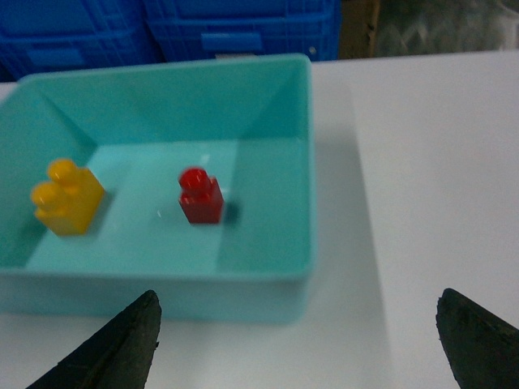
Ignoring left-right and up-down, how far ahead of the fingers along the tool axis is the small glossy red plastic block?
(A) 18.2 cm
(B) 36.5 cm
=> A
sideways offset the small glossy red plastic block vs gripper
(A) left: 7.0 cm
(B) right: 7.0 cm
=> A
